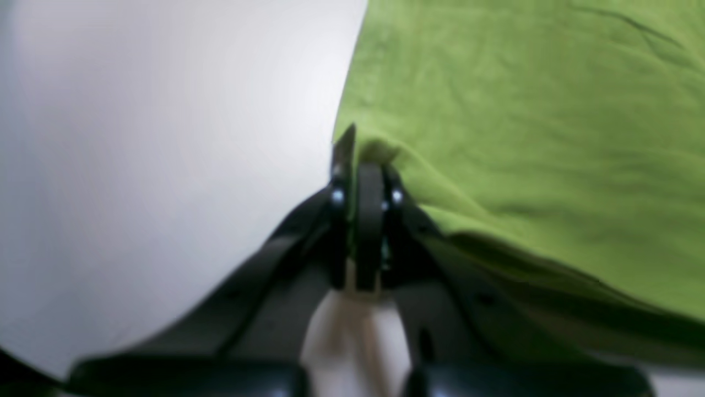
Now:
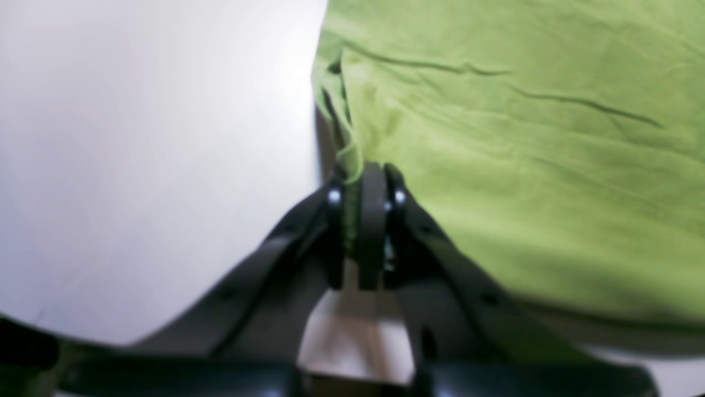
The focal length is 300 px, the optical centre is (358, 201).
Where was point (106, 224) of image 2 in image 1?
[156, 257]
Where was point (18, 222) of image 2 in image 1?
[71, 251]
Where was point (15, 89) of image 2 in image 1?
[72, 117]
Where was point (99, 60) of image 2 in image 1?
[154, 92]
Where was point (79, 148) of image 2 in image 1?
[132, 179]
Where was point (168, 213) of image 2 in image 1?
[217, 248]
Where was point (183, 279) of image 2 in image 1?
hidden
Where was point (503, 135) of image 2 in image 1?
[561, 178]
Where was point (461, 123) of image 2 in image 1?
[517, 165]
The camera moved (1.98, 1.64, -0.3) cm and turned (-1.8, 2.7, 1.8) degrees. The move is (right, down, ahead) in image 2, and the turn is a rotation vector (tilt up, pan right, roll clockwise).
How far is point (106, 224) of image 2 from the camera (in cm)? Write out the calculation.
Match in image 1: (156, 257)
Lens distortion: small
Corrected for the turn = (156, 257) rotated by (1.8, -2.7, -1.8) degrees = (138, 256)
Parallax in x = 138 - 106 = 32 px
Pixels from centre = 138 - 358 = -220 px
Depth = (focal length * move right - pixels from centre * move ahead) / parallax = (300 * 1.98 - (-220) * (-0.3)) / 32 = (594 - 66) / 32 = 528 / 32 = 16.5 cm
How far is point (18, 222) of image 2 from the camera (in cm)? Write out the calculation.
Match in image 1: (71, 251)
Lens distortion: too large to triangulate
Depth: about 16.0 cm
